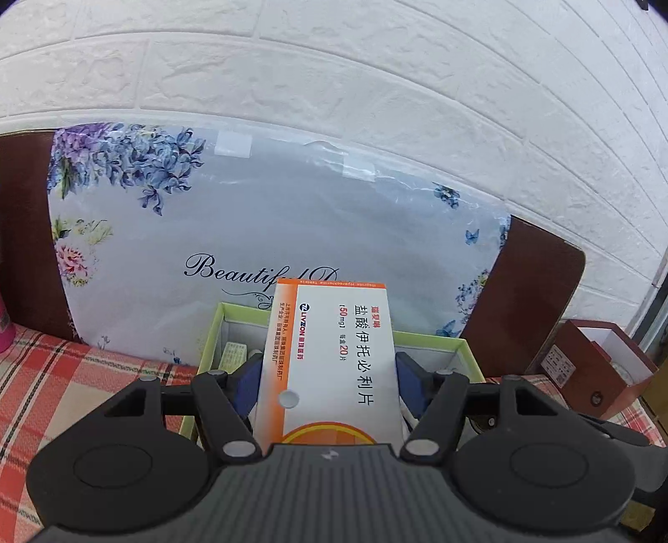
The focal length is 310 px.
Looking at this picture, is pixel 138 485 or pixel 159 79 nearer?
pixel 138 485

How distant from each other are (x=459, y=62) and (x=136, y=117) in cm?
30.6

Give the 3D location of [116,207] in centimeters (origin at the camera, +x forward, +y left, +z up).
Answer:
(22.5, 19.0, 6.7)

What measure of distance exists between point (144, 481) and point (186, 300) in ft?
0.87

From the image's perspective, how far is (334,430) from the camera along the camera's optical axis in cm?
11.8

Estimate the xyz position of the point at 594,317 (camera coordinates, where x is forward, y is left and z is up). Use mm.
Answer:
(478, -565, -75)

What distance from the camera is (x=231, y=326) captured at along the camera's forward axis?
0.30 metres

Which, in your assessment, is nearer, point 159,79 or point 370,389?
point 370,389

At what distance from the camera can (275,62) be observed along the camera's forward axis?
211 millimetres

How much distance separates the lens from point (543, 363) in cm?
46.6

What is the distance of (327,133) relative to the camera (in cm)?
25.1

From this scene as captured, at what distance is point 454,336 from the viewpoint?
0.37 m

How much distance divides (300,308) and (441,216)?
0.19 m

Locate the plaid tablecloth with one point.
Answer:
(63, 376)

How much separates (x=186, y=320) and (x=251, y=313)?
73 millimetres

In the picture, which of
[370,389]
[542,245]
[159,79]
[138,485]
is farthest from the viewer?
[542,245]

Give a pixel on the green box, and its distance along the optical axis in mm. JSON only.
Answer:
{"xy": [430, 341], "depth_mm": 333}

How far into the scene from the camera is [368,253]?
291mm

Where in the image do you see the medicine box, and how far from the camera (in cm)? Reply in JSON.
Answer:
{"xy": [334, 334], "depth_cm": 14.7}

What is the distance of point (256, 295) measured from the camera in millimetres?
297
